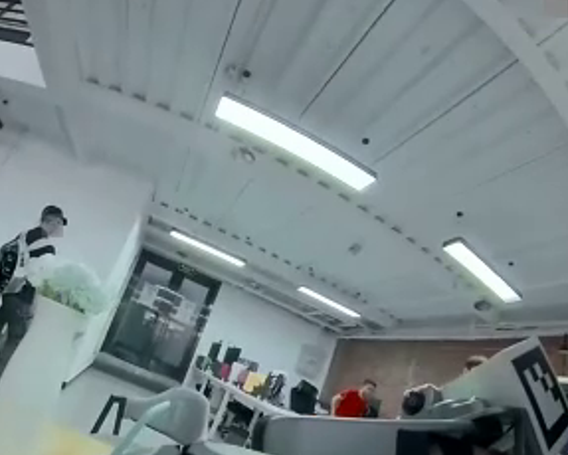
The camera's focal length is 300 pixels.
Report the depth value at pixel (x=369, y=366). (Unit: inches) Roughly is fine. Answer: about 199 inches
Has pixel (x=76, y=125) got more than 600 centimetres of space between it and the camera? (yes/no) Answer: no
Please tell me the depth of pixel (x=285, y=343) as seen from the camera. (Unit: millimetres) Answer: about 4870 millimetres
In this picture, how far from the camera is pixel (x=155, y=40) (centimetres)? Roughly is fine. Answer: about 200 centimetres
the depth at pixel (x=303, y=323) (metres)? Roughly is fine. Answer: about 5.17 metres
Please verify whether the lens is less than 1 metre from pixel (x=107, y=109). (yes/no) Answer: no
